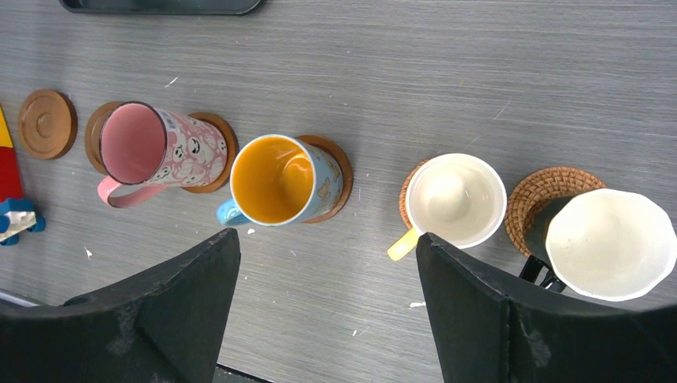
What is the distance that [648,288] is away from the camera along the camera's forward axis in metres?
0.247

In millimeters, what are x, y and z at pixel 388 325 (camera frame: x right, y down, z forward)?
(65, 155, 414)

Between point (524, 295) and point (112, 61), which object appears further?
point (112, 61)

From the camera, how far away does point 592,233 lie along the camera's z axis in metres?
0.276

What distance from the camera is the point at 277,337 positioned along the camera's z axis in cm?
45.0

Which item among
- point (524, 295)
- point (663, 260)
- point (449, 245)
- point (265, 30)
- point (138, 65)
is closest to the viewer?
point (524, 295)

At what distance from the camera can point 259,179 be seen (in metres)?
0.369

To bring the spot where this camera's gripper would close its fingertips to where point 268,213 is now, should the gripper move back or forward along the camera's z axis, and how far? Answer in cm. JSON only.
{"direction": "forward", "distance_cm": 19.8}

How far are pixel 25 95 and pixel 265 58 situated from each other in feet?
1.400

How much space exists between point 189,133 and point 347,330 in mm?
297

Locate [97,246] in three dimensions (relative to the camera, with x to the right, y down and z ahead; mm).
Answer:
(-362, 77, 523)

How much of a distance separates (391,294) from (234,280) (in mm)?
305

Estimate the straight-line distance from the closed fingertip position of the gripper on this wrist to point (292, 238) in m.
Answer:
0.300

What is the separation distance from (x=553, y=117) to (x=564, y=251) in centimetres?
17.1

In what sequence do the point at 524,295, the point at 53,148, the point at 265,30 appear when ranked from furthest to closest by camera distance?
the point at 53,148 → the point at 265,30 → the point at 524,295

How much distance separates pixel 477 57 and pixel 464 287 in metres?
0.362

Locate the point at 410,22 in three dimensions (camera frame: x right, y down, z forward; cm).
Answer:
(8.9, -20.2, 40.1)

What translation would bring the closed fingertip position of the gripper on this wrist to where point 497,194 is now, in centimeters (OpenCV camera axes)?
(14.2, -1.9, 14.2)

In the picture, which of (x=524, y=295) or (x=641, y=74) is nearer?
(x=524, y=295)

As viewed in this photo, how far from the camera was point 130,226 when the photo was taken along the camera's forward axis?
507mm

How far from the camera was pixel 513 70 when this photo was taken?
375 mm

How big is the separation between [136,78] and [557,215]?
549 mm

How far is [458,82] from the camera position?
1.278 ft

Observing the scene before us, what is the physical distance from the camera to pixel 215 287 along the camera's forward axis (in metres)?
0.118

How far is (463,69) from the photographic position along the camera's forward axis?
38.8 centimetres

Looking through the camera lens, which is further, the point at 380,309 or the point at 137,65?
the point at 137,65

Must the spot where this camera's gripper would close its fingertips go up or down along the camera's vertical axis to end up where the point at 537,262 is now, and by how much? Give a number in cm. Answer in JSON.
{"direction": "down", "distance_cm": 4.5}
